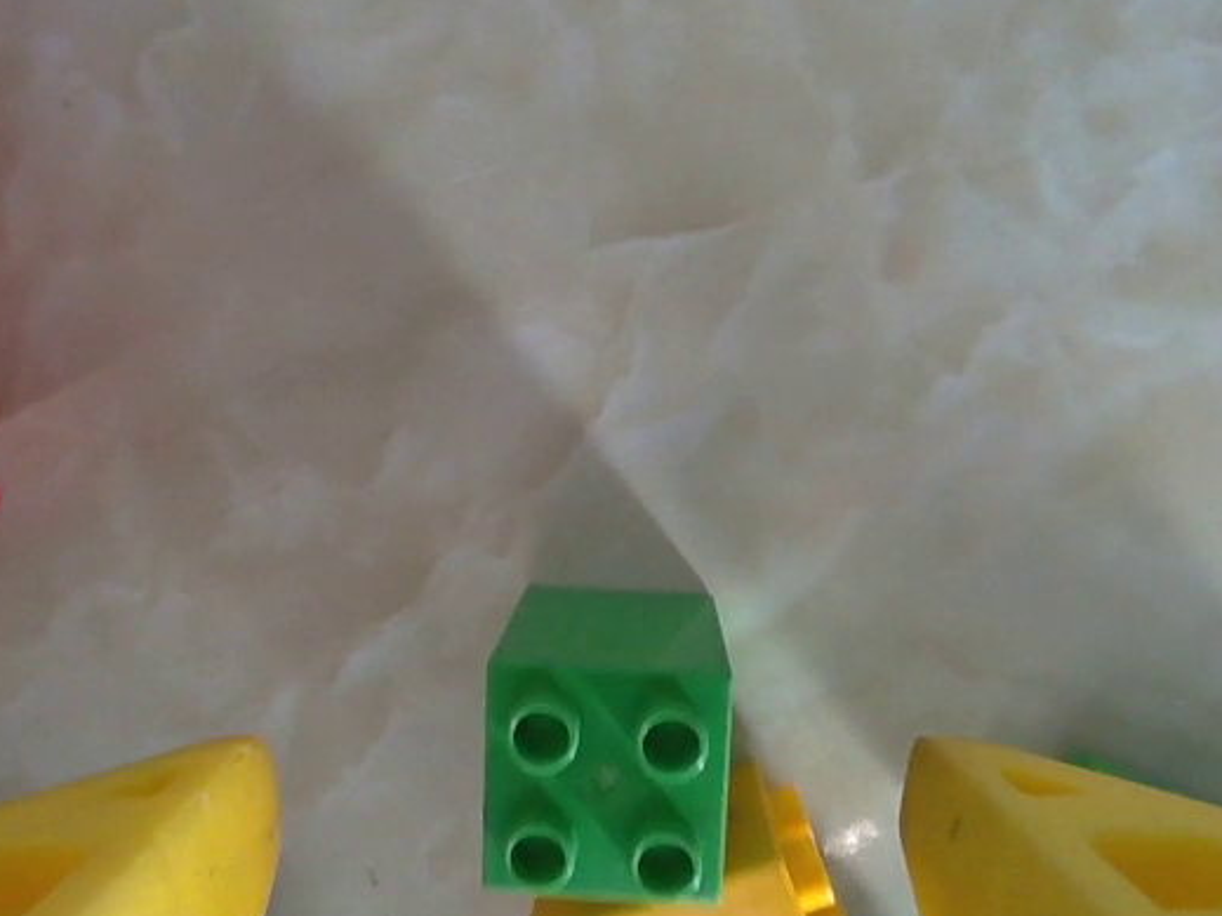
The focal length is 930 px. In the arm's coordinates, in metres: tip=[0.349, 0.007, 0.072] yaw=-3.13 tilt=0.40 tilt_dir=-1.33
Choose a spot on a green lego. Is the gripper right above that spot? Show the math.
Green lego: pixel (611, 684)
Where the gripper would land: (608, 704)
Gap right in the image ~ 0.000 m
Gap up in the image ~ 0.002 m
Image right, in the arm's axes = (cos(yaw), sin(yaw)) = (cos(-3.13), sin(-3.13)) = (-1.000, -0.012)
Image up, in the arm's axes = (-sin(yaw), cos(yaw)) = (0.012, -1.000)
Move = gap right * image right + gap up * image up = 0.000 * (-1.000, -0.012) + 0.002 * (0.012, -1.000) = (0.000, -0.002) m
New position = tip + move = (0.349, 0.007) + (0.000, -0.002) = (0.349, 0.005) m
Length of the move = sqrt(0.000**2 + (-0.002)**2) = 0.002 m
Lined up (within 0.02 m)? 0.002 < 0.02, so yes
